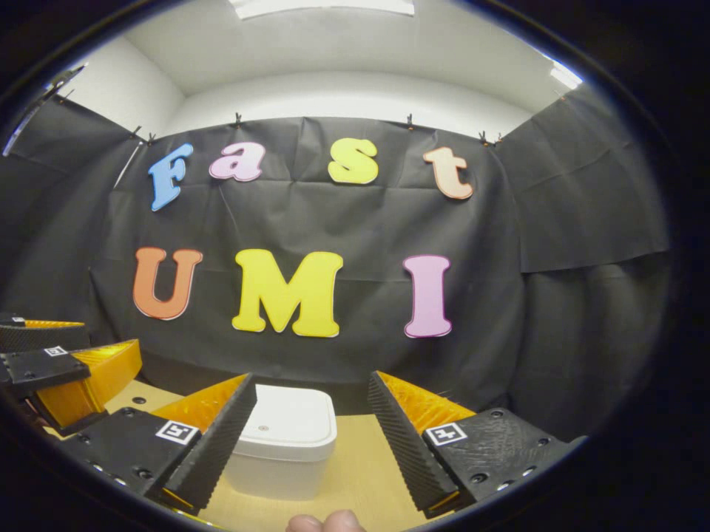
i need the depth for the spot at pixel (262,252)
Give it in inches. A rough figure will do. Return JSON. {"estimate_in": 29}
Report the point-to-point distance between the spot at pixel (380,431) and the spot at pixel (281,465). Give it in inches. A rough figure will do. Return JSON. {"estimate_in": 19}
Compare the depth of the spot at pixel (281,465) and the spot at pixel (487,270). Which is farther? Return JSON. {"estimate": "spot at pixel (487,270)"}
